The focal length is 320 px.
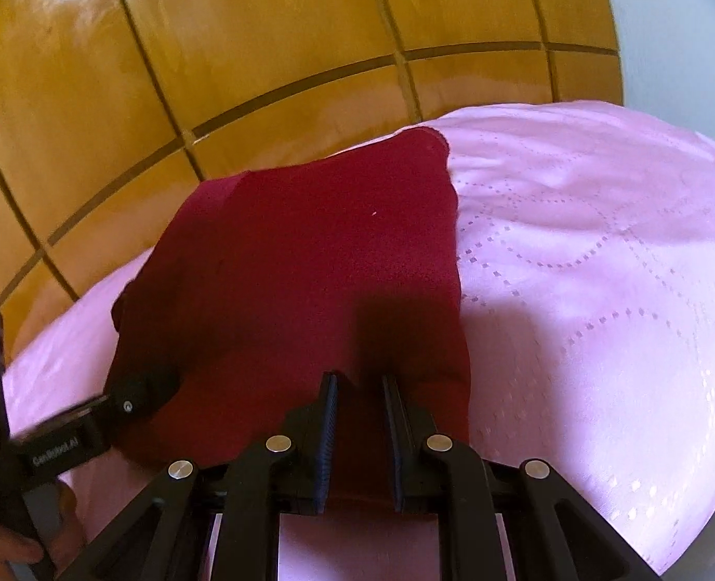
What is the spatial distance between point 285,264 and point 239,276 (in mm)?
29

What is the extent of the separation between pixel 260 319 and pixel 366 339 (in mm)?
57

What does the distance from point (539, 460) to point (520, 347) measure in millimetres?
82

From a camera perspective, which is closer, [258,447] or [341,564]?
[258,447]

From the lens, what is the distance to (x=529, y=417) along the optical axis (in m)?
0.113

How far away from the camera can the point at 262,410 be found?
127 millimetres

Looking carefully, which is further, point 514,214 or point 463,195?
point 463,195

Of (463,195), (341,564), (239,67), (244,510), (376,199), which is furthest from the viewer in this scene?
(239,67)

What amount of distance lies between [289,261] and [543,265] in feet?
0.502

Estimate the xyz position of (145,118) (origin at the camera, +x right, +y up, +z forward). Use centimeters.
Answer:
(-34.5, 28.7, 38.1)

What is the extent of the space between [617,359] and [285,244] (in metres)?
0.197

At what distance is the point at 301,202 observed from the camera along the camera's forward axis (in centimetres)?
22.4

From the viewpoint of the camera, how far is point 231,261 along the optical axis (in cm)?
19.3

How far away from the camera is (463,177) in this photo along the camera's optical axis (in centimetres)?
29.9

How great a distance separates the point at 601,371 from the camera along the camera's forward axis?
112 mm

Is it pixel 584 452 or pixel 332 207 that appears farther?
pixel 332 207

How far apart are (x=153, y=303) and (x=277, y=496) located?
0.557 ft

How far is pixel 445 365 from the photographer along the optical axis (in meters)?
0.129

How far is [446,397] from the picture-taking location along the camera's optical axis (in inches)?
4.65

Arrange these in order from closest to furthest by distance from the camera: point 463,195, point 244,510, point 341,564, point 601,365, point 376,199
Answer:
point 244,510 < point 341,564 < point 601,365 < point 376,199 < point 463,195

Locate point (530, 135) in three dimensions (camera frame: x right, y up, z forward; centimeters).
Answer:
(23.1, 21.0, 34.7)

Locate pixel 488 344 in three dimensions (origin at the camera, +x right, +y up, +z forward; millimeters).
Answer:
(64, -26, 145)

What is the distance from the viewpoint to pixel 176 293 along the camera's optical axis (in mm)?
185
